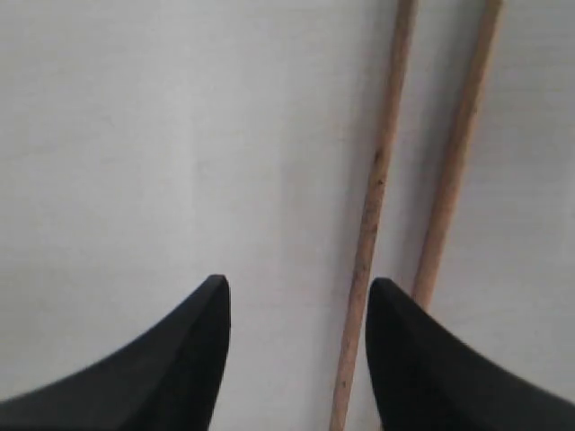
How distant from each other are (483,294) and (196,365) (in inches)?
4.85

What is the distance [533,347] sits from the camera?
6.76 inches

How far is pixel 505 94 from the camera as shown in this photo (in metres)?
0.151

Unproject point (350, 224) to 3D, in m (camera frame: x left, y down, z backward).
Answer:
(-0.024, 0.010, -0.165)

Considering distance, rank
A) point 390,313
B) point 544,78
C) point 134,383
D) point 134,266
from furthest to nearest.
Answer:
point 134,266, point 544,78, point 390,313, point 134,383

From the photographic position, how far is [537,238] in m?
0.161

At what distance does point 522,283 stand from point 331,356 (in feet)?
0.255

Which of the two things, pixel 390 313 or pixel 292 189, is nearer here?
pixel 390 313

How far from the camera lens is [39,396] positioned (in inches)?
2.37

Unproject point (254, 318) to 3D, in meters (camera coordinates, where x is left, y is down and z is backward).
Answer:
(0.013, 0.048, -0.178)

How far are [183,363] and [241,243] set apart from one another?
9.5 cm

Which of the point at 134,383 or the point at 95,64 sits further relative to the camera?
the point at 95,64

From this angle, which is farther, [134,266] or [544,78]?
[134,266]

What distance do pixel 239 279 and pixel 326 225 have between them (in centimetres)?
4.1

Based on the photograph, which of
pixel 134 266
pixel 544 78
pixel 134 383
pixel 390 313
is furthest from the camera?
pixel 134 266

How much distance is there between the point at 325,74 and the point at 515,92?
2.52 inches

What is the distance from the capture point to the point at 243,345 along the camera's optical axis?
18.1cm

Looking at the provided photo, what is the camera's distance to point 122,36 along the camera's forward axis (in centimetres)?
15.4

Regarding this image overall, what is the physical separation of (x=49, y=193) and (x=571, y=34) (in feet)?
0.629

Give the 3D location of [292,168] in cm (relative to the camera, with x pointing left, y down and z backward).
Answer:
(-0.2, -1.1, -16.1)

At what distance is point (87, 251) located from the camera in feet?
0.574

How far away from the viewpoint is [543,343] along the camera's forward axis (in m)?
0.171

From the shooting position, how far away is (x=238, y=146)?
0.160m
